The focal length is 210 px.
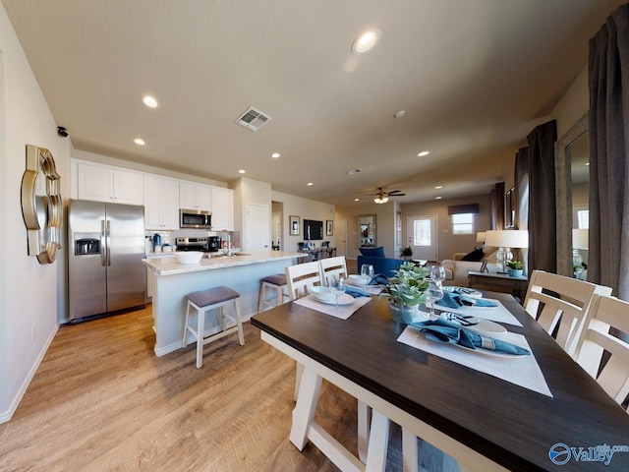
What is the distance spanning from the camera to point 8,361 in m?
1.39

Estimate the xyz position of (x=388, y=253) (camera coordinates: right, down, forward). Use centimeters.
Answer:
(285, 66, 793)

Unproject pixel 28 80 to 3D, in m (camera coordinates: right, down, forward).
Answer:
(-2.30, -1.25, 1.65)

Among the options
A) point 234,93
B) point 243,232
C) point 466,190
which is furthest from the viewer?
point 466,190

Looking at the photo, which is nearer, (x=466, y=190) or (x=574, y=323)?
(x=574, y=323)

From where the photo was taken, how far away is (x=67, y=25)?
134 centimetres

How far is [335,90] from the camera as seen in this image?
1.94m

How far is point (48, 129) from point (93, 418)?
281 centimetres

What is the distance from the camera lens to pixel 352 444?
1.23 m

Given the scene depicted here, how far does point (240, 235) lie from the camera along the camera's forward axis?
15.5 ft

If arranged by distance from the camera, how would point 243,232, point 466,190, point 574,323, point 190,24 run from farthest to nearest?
point 466,190, point 243,232, point 190,24, point 574,323

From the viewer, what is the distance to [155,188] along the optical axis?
11.9ft

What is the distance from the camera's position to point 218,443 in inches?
48.0

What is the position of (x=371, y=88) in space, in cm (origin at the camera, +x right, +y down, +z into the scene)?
(53, -137, 192)

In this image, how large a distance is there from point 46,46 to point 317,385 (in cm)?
297

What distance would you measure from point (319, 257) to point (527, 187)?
539 centimetres

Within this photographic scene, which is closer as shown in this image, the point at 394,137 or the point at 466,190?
the point at 394,137

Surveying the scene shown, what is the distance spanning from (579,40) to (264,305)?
3.80m

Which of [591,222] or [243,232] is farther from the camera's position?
[243,232]

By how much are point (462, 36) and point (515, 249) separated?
3.74m

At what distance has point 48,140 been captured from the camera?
2.18 metres

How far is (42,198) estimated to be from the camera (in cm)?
192

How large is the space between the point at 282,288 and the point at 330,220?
5972 mm
